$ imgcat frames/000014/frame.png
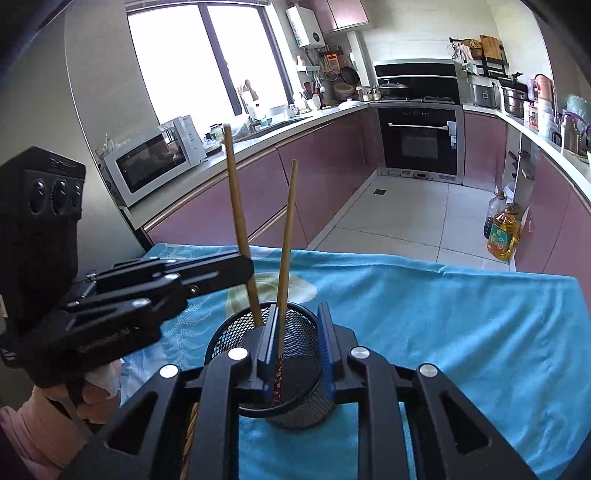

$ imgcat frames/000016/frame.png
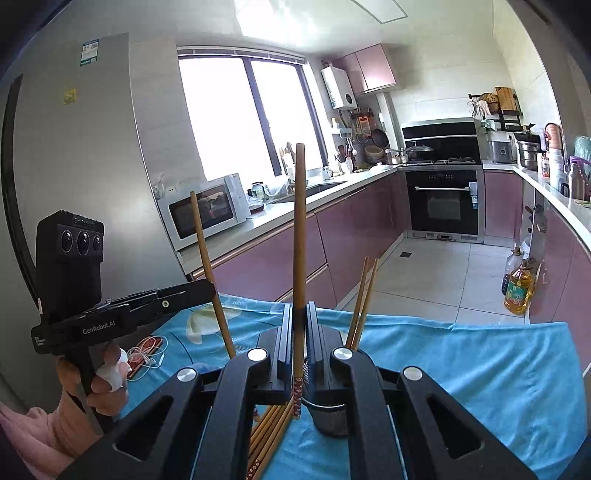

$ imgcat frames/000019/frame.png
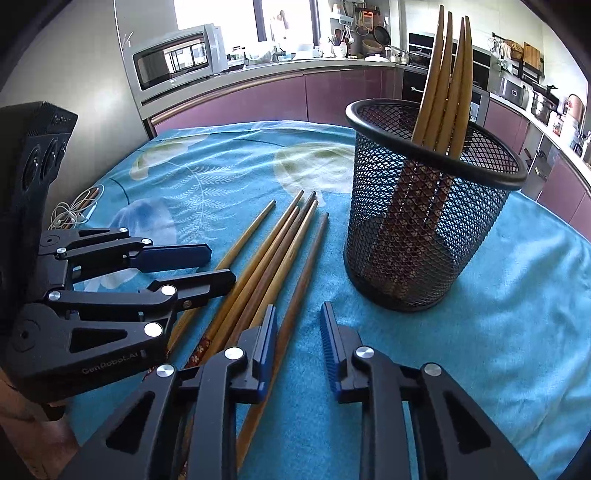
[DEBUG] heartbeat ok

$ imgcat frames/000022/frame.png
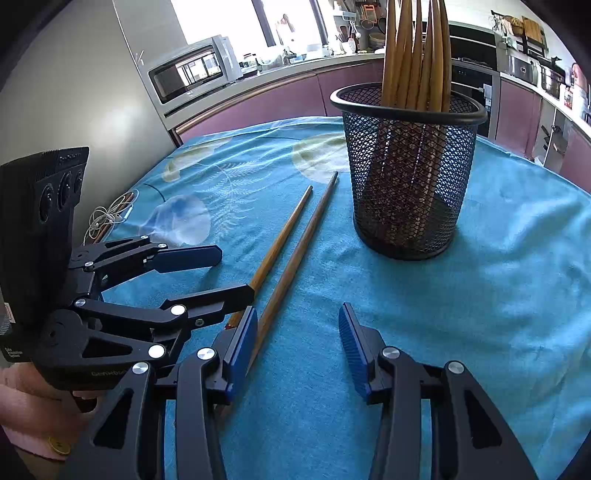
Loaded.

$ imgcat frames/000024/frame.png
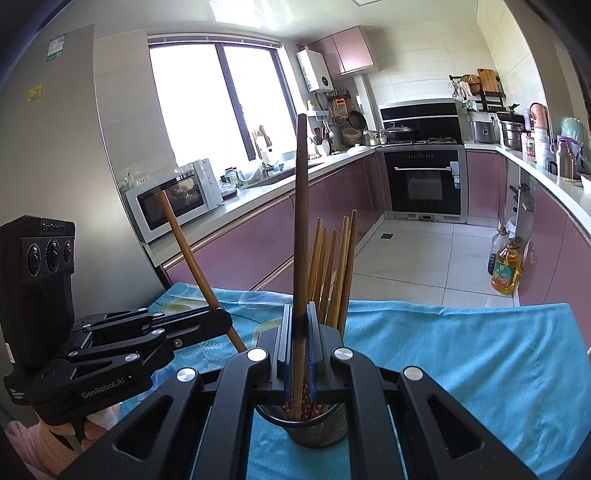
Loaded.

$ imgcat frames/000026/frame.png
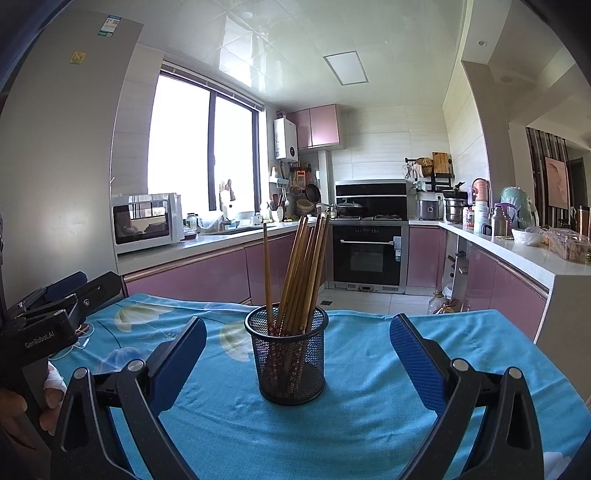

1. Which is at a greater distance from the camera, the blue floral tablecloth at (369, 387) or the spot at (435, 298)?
the spot at (435, 298)
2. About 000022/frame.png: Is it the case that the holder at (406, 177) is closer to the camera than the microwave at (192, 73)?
yes
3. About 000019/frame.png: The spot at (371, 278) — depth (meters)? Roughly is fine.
0.13m
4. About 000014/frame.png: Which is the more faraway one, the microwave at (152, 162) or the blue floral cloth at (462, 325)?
the microwave
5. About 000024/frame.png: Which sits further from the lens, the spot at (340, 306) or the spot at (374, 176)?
the spot at (374, 176)
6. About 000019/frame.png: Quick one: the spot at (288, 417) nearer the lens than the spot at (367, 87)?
yes
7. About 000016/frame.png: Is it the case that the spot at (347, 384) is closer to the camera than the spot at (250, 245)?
yes
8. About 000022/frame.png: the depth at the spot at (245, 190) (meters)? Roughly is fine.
0.24m
